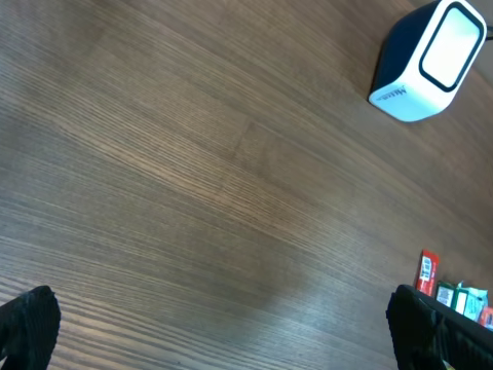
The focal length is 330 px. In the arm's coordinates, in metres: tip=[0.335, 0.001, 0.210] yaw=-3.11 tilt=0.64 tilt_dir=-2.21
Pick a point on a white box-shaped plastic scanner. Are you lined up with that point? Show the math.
White box-shaped plastic scanner: at (435, 39)
Spot straight below the gripper: (120, 229)
Gap right in the picture ≈ 0.326 m
Gap up in the picture ≈ 0.209 m
Picture right, in the arm's axes = (cos(yaw), sin(yaw)) = (cos(-3.11), sin(-3.11)) = (-1.000, -0.032)
Picture up, in the arm's axes = (-sin(yaw), cos(yaw)) = (0.032, -1.000)
Move = gap right × picture right + gap up × picture up = 0.326 × (-1.000, -0.032) + 0.209 × (0.032, -1.000) = (-0.319, -0.219) m
Goal = tip + move = (0.335, 0.001) + (-0.319, -0.219) = (0.016, -0.218) m
Distance to move = √((-0.319)² + (-0.219)²) = 0.387 m
Lined up (within 0.02 m)? 0.387 ≥ 0.02, so no
